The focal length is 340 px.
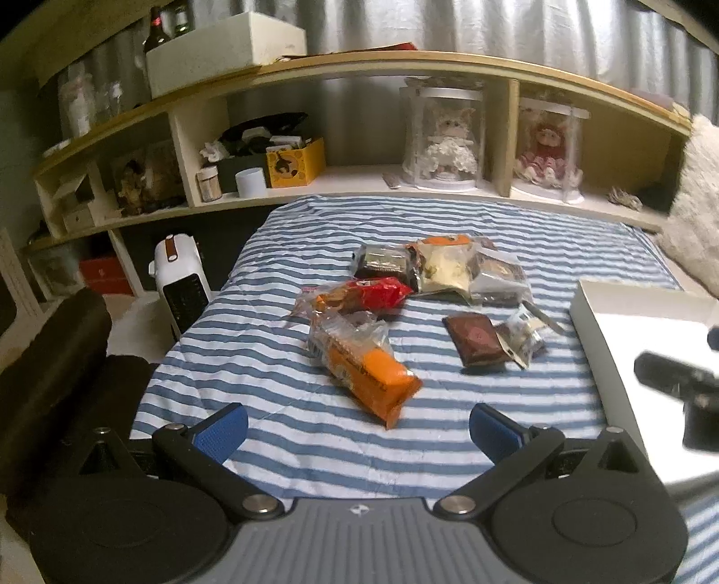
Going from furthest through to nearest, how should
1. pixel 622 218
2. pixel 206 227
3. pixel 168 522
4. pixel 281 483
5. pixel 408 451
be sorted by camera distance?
pixel 206 227 → pixel 622 218 → pixel 408 451 → pixel 281 483 → pixel 168 522

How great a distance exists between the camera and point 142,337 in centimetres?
77.4

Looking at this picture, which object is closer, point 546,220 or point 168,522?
point 168,522

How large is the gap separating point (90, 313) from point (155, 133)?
2.405 feet

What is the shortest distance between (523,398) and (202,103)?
2.945 ft

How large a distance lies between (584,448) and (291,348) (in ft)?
0.974

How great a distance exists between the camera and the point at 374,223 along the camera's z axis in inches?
21.14

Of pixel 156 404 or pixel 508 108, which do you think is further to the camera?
pixel 508 108

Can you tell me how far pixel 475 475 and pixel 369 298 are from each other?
205 mm

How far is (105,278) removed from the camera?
0.918m

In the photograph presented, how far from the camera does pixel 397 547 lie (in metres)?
0.049

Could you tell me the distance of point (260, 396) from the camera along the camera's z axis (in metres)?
0.291

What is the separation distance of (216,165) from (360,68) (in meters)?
0.414

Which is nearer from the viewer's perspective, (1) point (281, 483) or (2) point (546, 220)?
(1) point (281, 483)

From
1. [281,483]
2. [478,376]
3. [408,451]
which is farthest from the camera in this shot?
[478,376]

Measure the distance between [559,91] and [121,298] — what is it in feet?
4.461

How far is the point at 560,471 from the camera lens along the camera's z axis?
0.259ft

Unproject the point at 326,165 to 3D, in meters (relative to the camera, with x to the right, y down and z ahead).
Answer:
(-0.092, -0.462, 0.880)

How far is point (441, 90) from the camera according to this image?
1.641 feet

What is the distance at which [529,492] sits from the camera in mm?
59

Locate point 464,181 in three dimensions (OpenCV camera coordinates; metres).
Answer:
(0.224, -0.306, 0.632)

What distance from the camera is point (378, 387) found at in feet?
0.880

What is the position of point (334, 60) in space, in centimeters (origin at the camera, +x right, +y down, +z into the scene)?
(-4.3, -48.4, 46.6)
